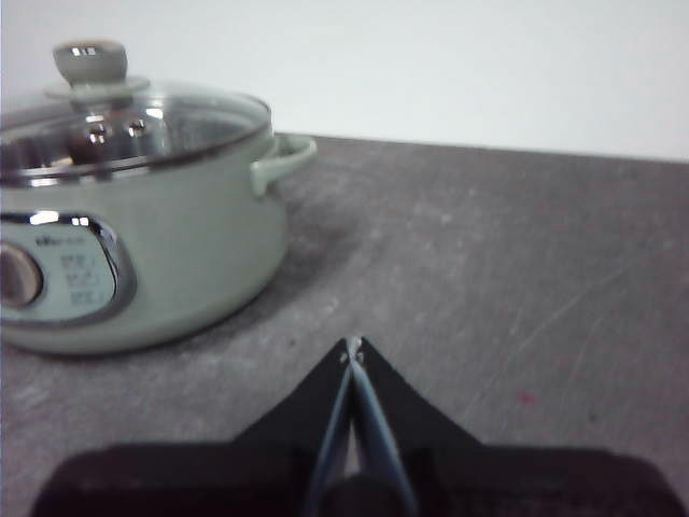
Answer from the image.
Query: depth check: the pot at <130, 270> beyond pixel <359, 219>? Reply YES or NO.
Result: NO
Query: Estimate the real-world distance between pixel <303, 71> and the pot at <130, 270>.
Result: 59.4 cm or so.
Query: Which object has the greater depth, pixel <289, 110> or pixel <445, 50>?
Result: Pixel <289, 110> is deeper.
Query: Can you tell how far pixel <98, 470> is from the camera?
Result: Looks like 5.3 cm.
